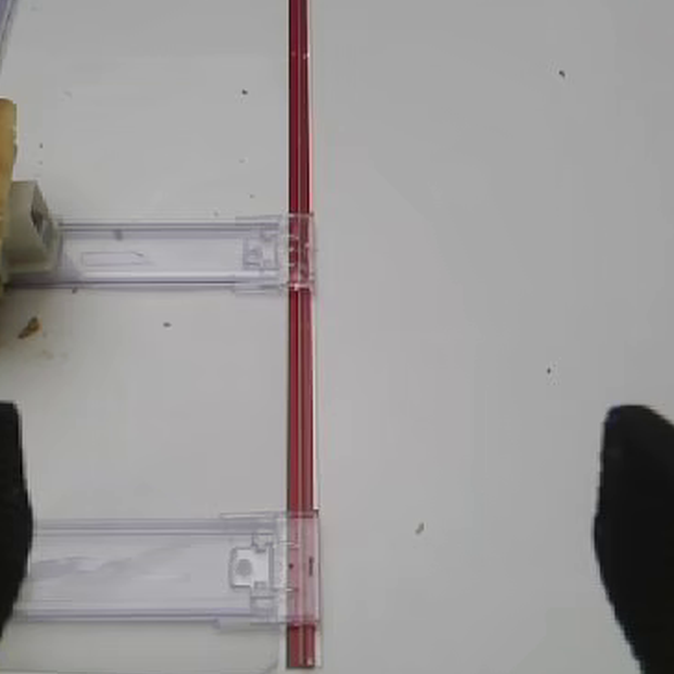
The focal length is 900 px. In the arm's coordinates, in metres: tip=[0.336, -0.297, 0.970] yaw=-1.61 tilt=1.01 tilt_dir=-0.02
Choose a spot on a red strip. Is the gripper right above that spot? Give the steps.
Red strip: pixel (302, 636)
Where the gripper would land: below the image
Error right in the image ≈ -0.008 m
Error up in the image ≈ 0.028 m
Image right, in the arm's axes = (cos(yaw), sin(yaw)) = (cos(-1.61), sin(-1.61)) = (-0.039, -0.999)
Image up, in the arm's axes = (-sin(yaw), cos(yaw)) = (0.999, -0.039)
Move = error right × image right + error up × image up = -0.008 × (-0.039, -0.999) + 0.028 × (0.999, -0.039) = (0.028, 0.007) m
Goal = tip + move = (0.336, -0.297) + (0.028, 0.007) = (0.364, -0.290) m
Distance to move = √(0.028² + 0.007²) = 0.029 m
Lined up (within 0.02 m)? 0.029 ≥ 0.02, so no
